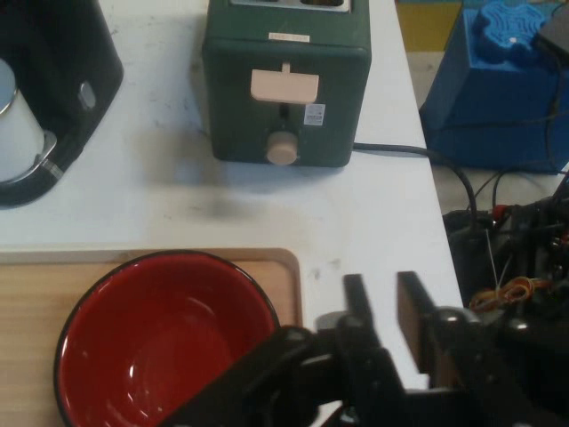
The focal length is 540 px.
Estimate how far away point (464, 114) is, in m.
1.046
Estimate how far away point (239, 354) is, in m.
0.424
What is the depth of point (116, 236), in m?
0.485
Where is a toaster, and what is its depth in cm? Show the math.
Location: (287, 62)
Edges: (206, 83), (365, 83)
Apparent span = 365 - 206 = 159 px
True span: about 12.5 cm
Depth = focal length * true span / apparent span = 540 * 12.5 / 159 = 42.5 cm
